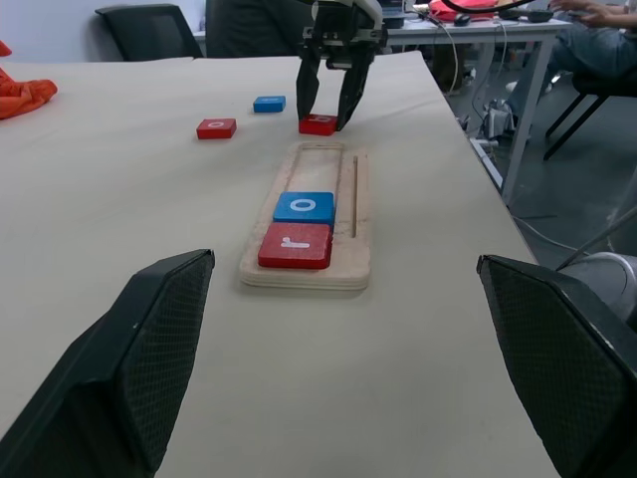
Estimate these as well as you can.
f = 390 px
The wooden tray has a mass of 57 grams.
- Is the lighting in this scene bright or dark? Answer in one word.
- Bright
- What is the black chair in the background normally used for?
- It is normally used for sitting on.
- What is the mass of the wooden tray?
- The wooden tray has a mass of 57 grams.
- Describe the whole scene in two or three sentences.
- A pale table holds a wooden tray with a blue block and a red block in it, and more red and blue blocks lie farther back. A robotic gripper at the far side is at one of the red blocks, while two dark gripper fingers show in the foreground. Chairs, another desk and part of a seated person are visible in the background.
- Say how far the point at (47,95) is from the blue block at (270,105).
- around 28.9 cm
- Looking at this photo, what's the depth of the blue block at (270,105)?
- around 40.5 cm
